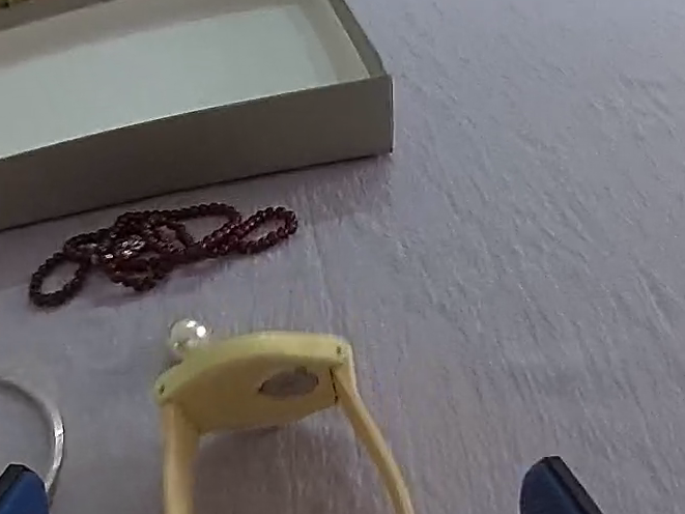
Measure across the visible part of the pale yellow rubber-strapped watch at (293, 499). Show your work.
True size: about 5.5 cm
Edges: (164, 498), (411, 500)
Apparent size = sqrt((411 - 164)^2 + (500 - 498)^2) = 247 px
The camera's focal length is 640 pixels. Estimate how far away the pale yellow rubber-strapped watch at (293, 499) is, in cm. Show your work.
Depth = focal length * true size / apparent size = 640 * 5.5 / 247 = 14.3 cm
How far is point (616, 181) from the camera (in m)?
0.22
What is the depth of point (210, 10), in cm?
37.2
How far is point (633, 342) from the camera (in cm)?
17.2
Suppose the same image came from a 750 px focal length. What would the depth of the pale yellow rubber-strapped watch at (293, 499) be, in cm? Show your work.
Depth = focal length * true size / apparent size = 750 * 5.5 / 247 = 16.7 cm
